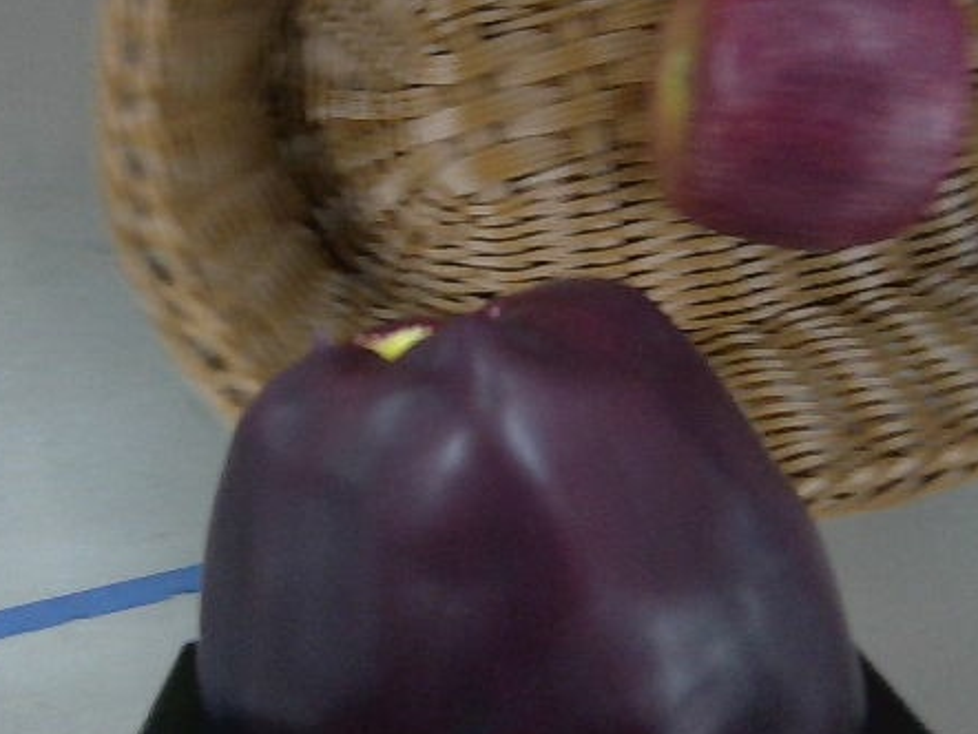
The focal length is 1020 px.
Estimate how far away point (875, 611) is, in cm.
35.1
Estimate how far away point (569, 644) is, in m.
0.11
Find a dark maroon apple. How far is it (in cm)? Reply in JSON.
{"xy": [518, 567], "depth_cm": 11.5}
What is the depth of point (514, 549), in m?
0.12
